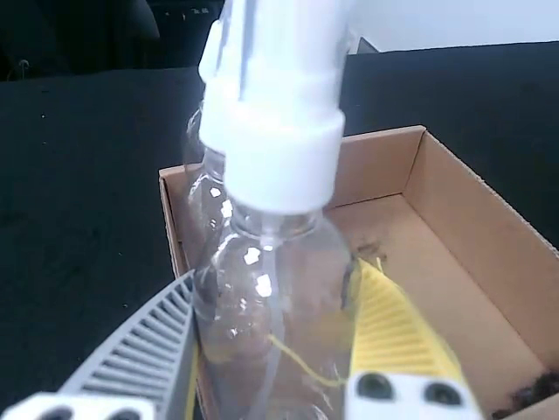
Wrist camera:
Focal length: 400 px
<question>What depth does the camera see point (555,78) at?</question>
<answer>Point (555,78) sits about 0.454 metres away.</answer>
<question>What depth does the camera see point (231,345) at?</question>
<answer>Point (231,345) sits about 0.100 metres away.</answer>
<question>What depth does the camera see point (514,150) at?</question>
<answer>Point (514,150) sits about 0.342 metres away.</answer>
